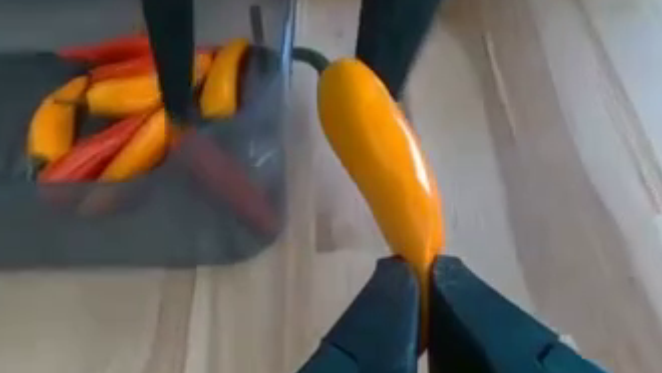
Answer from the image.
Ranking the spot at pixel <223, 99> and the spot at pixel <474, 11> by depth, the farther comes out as the spot at pixel <474, 11>.
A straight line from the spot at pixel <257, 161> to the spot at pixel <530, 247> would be 0.11m long.
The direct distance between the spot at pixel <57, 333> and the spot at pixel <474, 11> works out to 0.24m.
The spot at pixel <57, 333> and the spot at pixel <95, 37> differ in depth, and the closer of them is the spot at pixel <57, 333>.
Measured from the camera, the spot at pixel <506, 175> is 0.26m away.
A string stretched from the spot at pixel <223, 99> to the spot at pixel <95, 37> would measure 0.09m.
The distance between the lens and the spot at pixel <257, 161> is 0.20m.
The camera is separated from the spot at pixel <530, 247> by 0.24m.
